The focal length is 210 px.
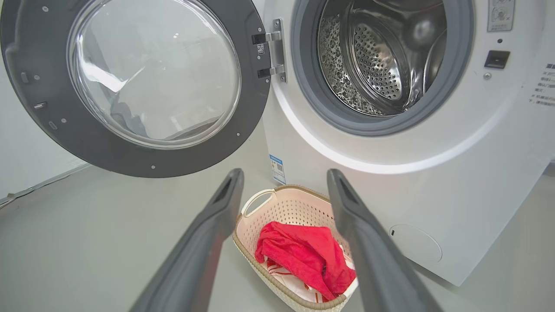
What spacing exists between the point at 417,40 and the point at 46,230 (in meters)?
1.409

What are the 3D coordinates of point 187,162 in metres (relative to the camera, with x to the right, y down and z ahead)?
(-0.201, -0.024, 0.473)

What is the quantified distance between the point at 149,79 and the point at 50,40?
13.9 cm

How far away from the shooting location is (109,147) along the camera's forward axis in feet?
1.272

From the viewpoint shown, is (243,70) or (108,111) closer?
(108,111)

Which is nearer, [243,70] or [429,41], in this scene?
[243,70]

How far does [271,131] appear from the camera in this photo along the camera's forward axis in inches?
24.62

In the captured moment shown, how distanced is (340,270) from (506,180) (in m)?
0.313

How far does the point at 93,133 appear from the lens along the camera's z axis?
367 mm

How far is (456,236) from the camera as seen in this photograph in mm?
399

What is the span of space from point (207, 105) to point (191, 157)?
12.2 cm

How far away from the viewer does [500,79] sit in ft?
0.868

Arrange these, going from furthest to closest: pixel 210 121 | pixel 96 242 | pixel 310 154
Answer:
pixel 96 242 → pixel 310 154 → pixel 210 121

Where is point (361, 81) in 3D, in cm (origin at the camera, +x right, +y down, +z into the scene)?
(27.7, -30.1, 69.1)

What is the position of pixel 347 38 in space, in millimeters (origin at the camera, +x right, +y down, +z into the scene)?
(224, -426, 659)

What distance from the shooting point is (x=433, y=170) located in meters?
0.367

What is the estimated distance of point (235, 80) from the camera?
0.445m

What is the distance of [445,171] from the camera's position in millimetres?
356

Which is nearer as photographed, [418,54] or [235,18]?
[235,18]

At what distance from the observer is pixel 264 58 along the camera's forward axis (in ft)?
1.583

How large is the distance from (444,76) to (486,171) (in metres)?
0.160

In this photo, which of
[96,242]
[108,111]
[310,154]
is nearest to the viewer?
[108,111]

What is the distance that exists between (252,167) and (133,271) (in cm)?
54.1
